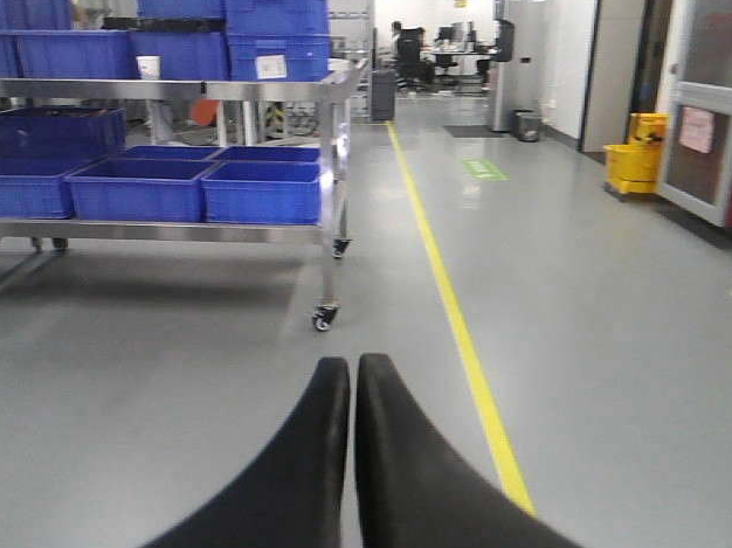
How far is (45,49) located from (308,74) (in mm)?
867

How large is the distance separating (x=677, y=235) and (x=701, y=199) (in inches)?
8.66

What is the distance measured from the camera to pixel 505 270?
105.59 inches

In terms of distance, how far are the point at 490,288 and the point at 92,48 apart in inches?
68.73

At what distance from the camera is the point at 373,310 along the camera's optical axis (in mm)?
2278

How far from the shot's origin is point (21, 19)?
194.9cm

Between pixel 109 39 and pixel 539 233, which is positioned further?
pixel 539 233

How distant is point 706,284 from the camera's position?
101.78 inches

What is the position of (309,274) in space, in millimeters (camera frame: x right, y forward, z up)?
(-254, 2590, 0)

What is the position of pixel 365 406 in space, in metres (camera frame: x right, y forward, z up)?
(0.000, 0.098, -0.022)

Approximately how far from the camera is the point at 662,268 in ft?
8.976

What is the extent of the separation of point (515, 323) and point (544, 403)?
503mm

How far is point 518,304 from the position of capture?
7.717 feet

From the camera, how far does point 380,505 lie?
0.073m

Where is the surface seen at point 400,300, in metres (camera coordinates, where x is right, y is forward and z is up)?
(0.140, 2.351, -0.109)

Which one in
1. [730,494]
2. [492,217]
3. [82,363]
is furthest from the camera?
[492,217]

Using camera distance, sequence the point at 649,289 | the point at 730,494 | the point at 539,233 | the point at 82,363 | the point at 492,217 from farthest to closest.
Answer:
1. the point at 492,217
2. the point at 539,233
3. the point at 649,289
4. the point at 82,363
5. the point at 730,494

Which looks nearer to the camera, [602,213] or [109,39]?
[109,39]

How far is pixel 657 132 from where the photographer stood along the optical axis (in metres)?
3.499

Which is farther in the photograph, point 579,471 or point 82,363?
point 82,363

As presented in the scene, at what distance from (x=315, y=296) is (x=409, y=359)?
1.951 ft

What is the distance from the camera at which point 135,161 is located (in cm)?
227.2

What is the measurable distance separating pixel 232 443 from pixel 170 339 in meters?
0.638
